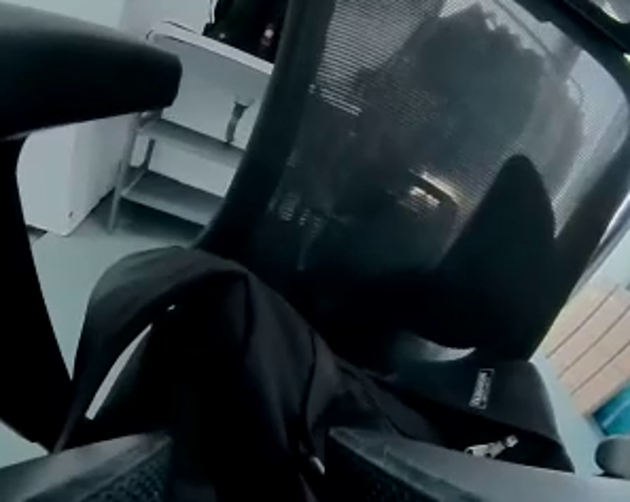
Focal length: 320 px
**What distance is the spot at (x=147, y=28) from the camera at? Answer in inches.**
About 33 inches

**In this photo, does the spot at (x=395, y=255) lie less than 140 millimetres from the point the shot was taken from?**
No

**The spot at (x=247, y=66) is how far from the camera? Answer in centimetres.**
About 89 centimetres

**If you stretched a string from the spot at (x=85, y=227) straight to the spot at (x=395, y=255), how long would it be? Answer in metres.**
About 1.16 metres

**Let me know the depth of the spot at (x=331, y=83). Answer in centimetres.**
About 28 centimetres

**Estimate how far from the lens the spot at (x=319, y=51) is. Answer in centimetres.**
About 27 centimetres

